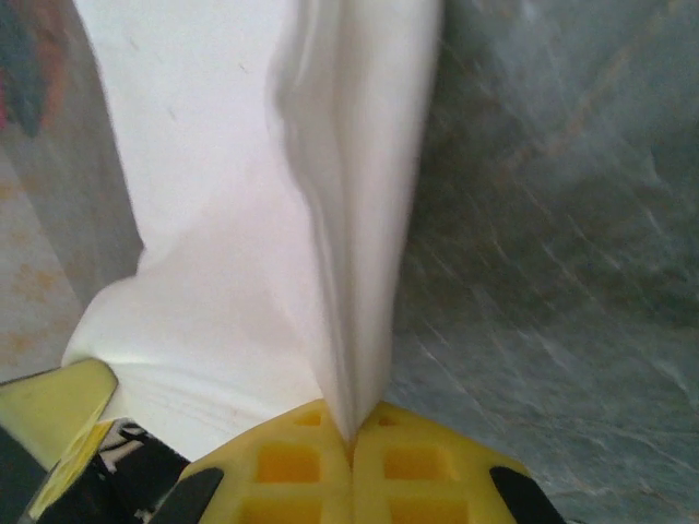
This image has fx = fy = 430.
For this image, determine the depth of the spot at <442, 378>. [cm] 14.5 centimetres
Need depth of the spot at <232, 235> from the camera. [cm] 16.6 centimetres
the spot at <138, 109> further than 10 centimetres from cam
Answer yes or no. yes
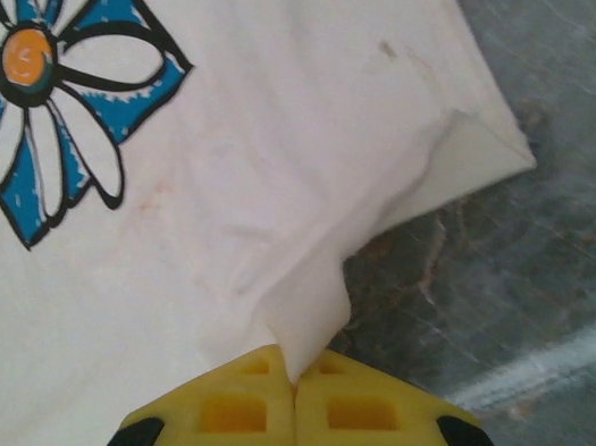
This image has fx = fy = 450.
For this image, determine the depth of the spot at <548, 173>. [cm] 17.4 centimetres
Need depth of the spot at <567, 92> from the camera. [cm] 16.6 centimetres
the spot at <208, 60> further than 57 centimetres from cam
Answer yes or no. no
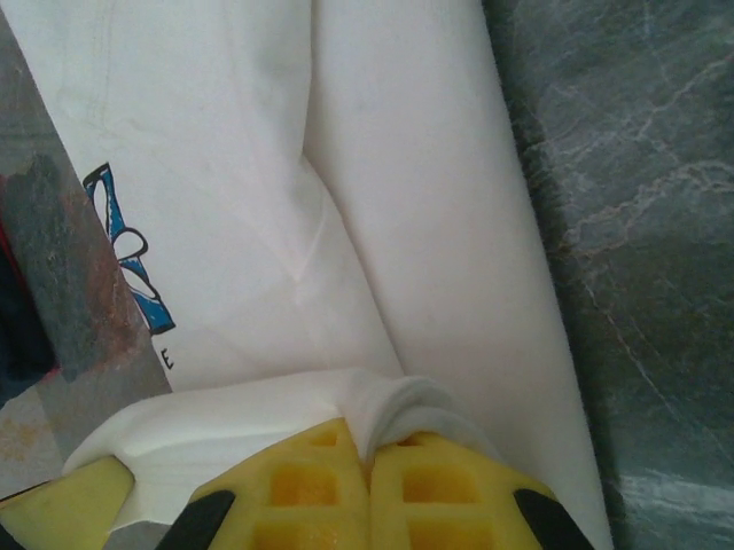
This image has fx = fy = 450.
For this image, determine the depth of the spot at <88, 257>. [cm] 30.2 centimetres
Need depth of the spot at <656, 447> from the camera. [cm] 9.3 centimetres
the spot at <579, 520> further than 5 centimetres from cam
Answer yes or no. yes
